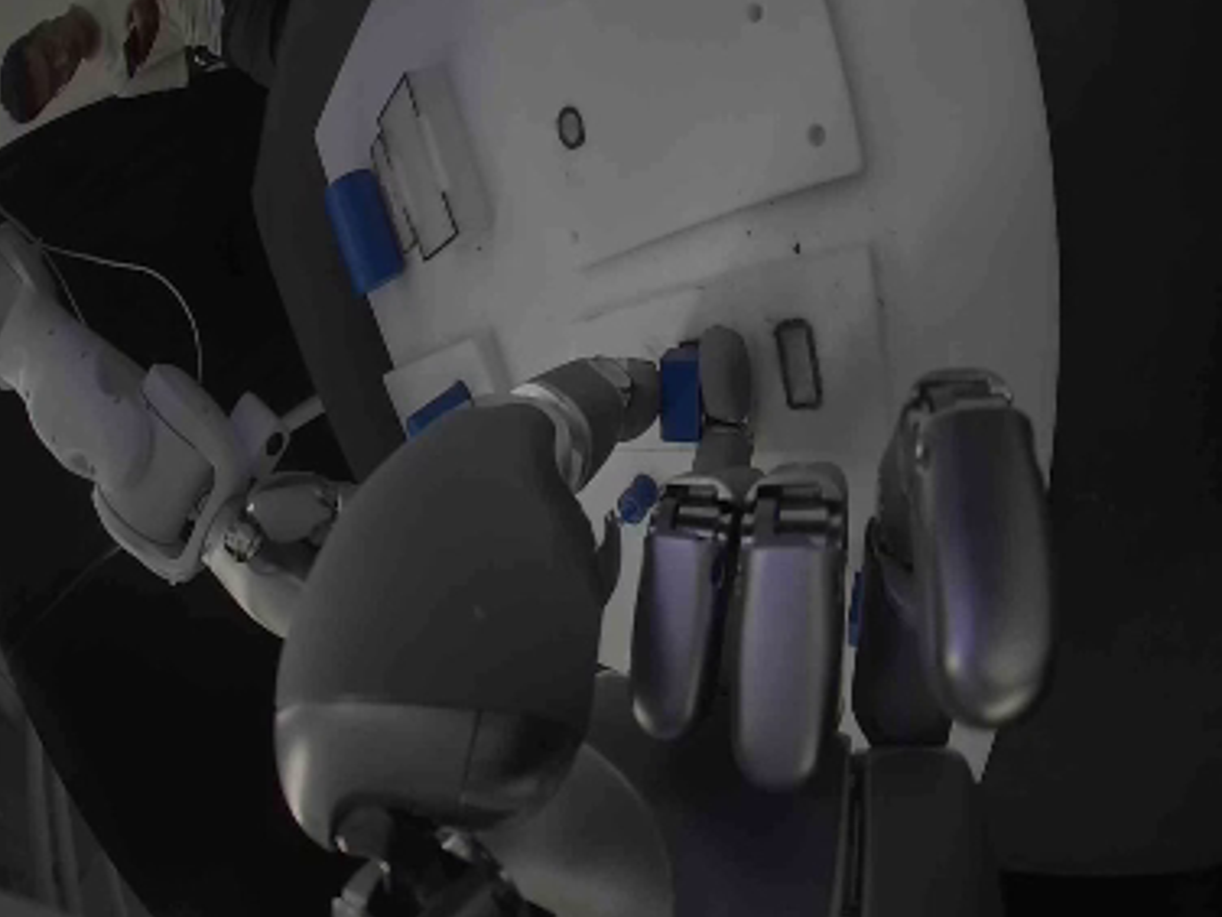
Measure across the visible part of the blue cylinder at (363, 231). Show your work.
Physical span ≈ 5.7 cm
Opposite edges: (346, 177), (380, 285)
Span in the image = √((380 − 346)² + (285 − 177)²) = 113 px
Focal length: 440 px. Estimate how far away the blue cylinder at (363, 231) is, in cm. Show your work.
Distance = focal length × physical span ÷ span in the image = 440 × 5.7 ÷ 113 = 22.2 cm
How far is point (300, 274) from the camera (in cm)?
41.1
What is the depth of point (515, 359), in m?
0.216
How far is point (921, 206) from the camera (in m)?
0.091
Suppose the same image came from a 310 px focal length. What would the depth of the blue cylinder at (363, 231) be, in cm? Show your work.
Distance = focal length × physical span ÷ span in the image = 310 × 5.7 ÷ 113 = 15.6 cm
